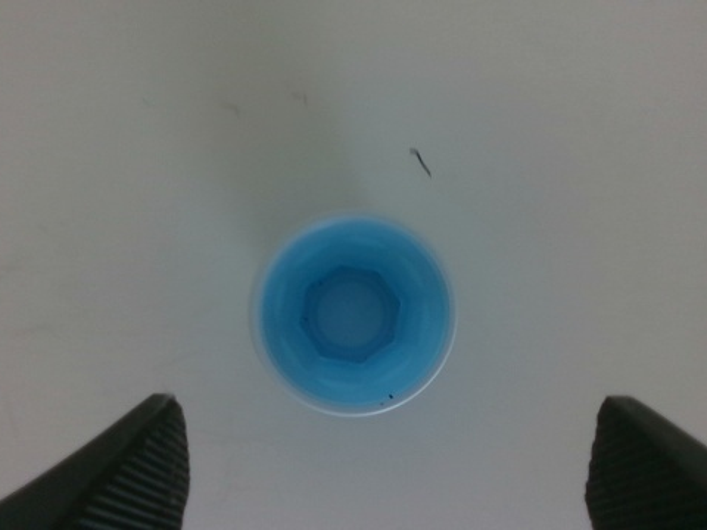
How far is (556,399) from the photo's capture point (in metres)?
0.309

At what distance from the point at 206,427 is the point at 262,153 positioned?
0.427 feet

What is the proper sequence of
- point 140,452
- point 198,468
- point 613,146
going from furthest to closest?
1. point 613,146
2. point 198,468
3. point 140,452

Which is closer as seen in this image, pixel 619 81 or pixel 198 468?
pixel 198 468

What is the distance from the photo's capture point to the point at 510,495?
303 mm

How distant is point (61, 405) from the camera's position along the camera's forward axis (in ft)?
0.986

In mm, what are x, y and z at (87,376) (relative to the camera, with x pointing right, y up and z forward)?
(-121, -51, 303)

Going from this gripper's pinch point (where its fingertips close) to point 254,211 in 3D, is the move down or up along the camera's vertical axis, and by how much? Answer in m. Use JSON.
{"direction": "up", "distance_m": 0.058}

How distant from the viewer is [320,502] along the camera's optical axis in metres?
0.300

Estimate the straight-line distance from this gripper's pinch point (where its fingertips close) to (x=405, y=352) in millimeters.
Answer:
184

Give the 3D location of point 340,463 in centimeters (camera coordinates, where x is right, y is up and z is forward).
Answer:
(-0.6, -9.0, 30.2)

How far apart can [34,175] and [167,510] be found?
25.1 cm

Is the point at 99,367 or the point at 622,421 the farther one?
the point at 99,367

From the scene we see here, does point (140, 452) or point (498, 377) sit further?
point (498, 377)

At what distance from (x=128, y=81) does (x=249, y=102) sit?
5.9cm

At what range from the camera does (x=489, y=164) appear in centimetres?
32.1

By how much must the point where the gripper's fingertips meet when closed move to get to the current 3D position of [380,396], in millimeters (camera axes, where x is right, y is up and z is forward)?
(6, -24, 169)

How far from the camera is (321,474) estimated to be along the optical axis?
30.1 cm

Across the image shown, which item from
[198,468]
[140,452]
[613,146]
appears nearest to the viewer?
[140,452]

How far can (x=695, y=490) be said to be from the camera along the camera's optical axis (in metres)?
0.086

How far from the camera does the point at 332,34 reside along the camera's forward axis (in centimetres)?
32.7

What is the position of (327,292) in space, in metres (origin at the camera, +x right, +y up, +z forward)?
(-0.012, -0.013, 0.310)

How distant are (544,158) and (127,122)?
0.200 metres

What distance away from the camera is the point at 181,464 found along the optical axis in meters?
0.115

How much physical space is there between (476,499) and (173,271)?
17.4 cm

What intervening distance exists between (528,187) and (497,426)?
113mm

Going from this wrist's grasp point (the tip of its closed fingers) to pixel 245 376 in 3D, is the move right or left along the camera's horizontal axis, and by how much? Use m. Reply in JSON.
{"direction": "left", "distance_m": 0.056}
